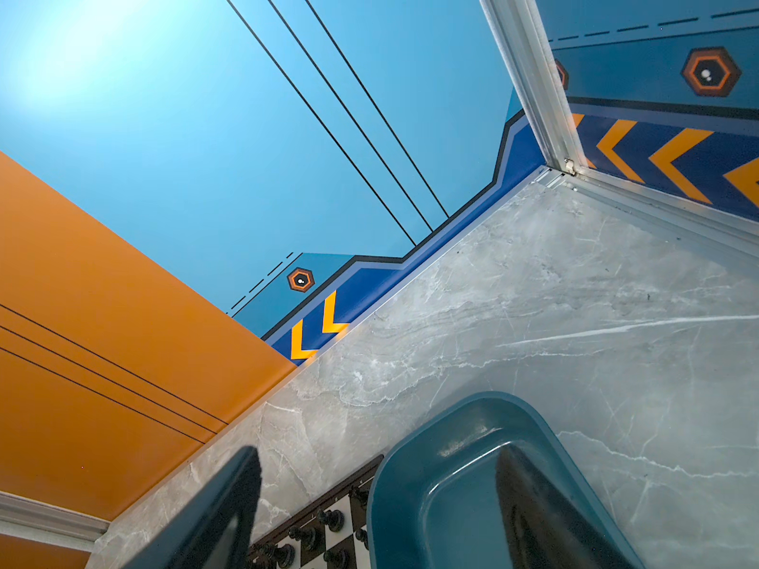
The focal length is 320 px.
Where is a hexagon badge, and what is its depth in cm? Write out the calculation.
Position in the image: (710, 72)
Edges: (693, 49), (727, 94)
Apparent span = √((727 − 693)² + (94 − 49)²) = 56 px
True span ≈ 4.6 cm
Depth = focal length × true span / apparent span = 320 × 4.6 / 56 = 26.3 cm
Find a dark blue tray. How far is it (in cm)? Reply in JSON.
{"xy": [436, 530], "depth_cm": 28.7}
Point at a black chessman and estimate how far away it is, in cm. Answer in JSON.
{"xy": [331, 519], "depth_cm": 33.5}
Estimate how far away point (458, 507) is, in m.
0.29
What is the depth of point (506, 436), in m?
0.29
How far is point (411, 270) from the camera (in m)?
0.59
